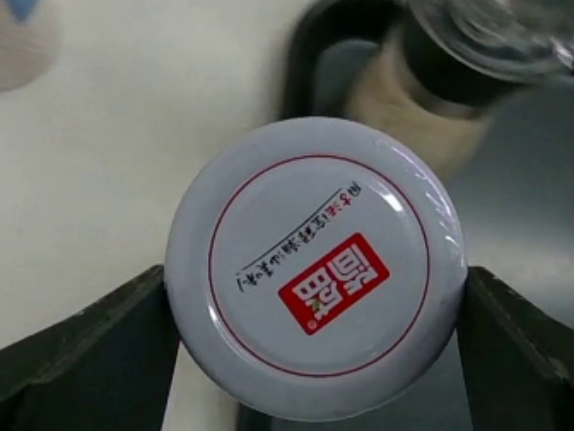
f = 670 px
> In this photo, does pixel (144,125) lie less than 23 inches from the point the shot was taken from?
yes
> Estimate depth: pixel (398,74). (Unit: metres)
0.239 metres
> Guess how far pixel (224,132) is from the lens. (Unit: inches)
12.4 inches
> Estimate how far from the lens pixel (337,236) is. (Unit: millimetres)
134 millimetres
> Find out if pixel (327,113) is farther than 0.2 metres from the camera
yes
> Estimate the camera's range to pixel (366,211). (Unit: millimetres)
134 millimetres
